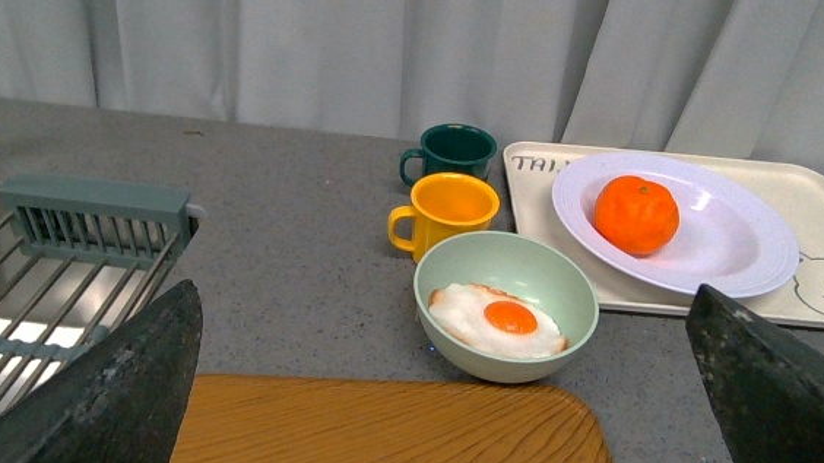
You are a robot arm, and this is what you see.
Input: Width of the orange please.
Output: 7 cm
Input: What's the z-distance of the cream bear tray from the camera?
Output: 55 cm
